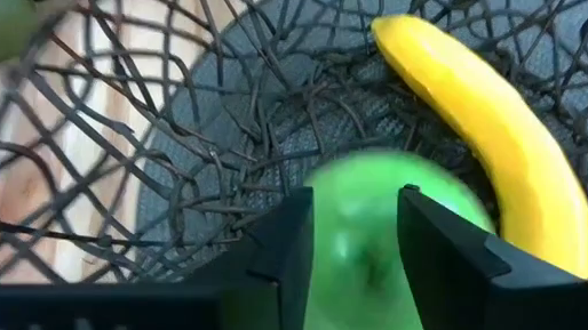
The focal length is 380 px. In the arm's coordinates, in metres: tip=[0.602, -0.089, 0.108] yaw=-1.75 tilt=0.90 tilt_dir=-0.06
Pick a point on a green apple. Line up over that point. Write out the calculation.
Green apple: pixel (365, 215)
Going straight down, the gripper lands at: (366, 215)
Error right in the image ≈ 0.000 m
Error up in the image ≈ 0.001 m
Image right, in the arm's axes = (cos(yaw), sin(yaw)) = (cos(-1.75), sin(-1.75)) = (-0.178, -0.984)
Image up, in the arm's axes = (-sin(yaw), cos(yaw)) = (0.984, -0.178)
Move = error right × image right + error up × image up = 0.000 × (-0.178, -0.984) + 0.001 × (0.984, -0.178) = (0.001, 0.000) m
Target = tip + move = (0.602, -0.089) + (0.001, 0.000) = (0.603, -0.089) m
Length of the move = √(0.001² + 0.000²) = 0.001 m
Lined up already (within 0.02 m)? 0.001 < 0.02, so yes
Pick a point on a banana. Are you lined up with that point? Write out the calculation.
Banana: pixel (522, 152)
Going straight down, the gripper lands at: (366, 215)
Error right in the image ≈ 0.064 m
Error up in the image ≈ 0.037 m
Image right, in the arm's axes = (cos(yaw), sin(yaw)) = (cos(-1.75), sin(-1.75)) = (-0.178, -0.984)
Image up, in the arm's axes = (-sin(yaw), cos(yaw)) = (0.984, -0.178)
Move = error right × image right + error up × image up = 0.064 × (-0.178, -0.984) + 0.037 × (0.984, -0.178) = (0.025, -0.070) m
Target = tip + move = (0.602, -0.089) + (0.025, -0.070) = (0.627, -0.159) m
Length of the move = √(0.025² + (-0.070)²) = 0.074 m
Lined up (within 0.02 m)? 0.074 ≥ 0.02, so no
